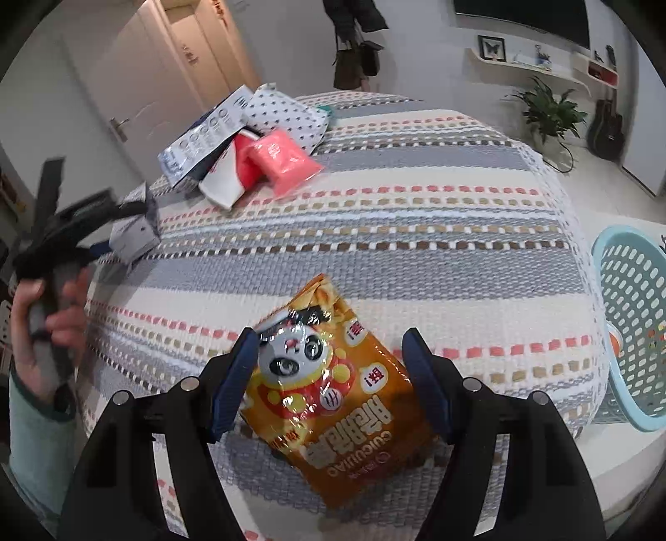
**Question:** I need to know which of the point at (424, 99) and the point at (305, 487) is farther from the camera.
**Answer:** The point at (424, 99), it's more distant.

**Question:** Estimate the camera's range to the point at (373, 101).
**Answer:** Somewhere near 0.31 m.

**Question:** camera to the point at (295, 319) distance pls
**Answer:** It's roughly 0.12 m from the lens.

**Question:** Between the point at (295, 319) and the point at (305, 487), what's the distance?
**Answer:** ~0.09 m

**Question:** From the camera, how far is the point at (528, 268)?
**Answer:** About 0.13 m from the camera.

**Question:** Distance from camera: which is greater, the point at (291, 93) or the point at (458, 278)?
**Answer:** The farther one is the point at (291, 93).

